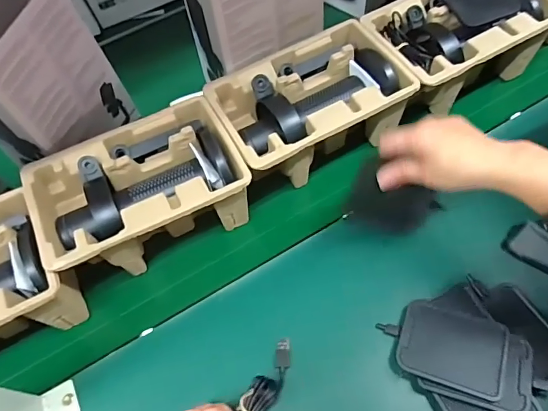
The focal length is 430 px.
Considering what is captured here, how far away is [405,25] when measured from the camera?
579 mm

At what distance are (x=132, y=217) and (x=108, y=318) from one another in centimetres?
15.4

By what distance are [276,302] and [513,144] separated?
0.349 meters

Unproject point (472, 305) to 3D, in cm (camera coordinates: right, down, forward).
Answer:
(21.2, 10.7, 46.0)

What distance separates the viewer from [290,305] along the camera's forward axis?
1.927ft

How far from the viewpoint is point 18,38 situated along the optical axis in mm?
436

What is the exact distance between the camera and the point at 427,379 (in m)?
0.421

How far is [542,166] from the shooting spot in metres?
0.352

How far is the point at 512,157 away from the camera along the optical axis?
0.361 meters

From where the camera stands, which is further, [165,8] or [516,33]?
[165,8]

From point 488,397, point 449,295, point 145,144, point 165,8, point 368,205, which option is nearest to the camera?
point 488,397

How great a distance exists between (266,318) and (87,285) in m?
0.233

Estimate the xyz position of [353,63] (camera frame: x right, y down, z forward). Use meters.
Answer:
(0.103, -0.182, 0.552)

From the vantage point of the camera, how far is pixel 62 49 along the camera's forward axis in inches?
19.19

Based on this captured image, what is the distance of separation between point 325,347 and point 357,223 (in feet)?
0.557

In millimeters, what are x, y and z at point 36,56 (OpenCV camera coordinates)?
(-254, -160, 460)

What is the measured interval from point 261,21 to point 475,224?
35.1 centimetres

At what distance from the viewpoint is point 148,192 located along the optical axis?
0.493 meters

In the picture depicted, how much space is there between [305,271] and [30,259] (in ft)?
1.075

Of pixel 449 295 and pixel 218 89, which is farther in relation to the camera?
pixel 218 89

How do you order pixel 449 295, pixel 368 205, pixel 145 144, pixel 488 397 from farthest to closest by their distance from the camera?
1. pixel 368 205
2. pixel 145 144
3. pixel 449 295
4. pixel 488 397

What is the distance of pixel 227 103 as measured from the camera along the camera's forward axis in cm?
55.6

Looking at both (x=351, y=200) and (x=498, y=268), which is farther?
(x=351, y=200)
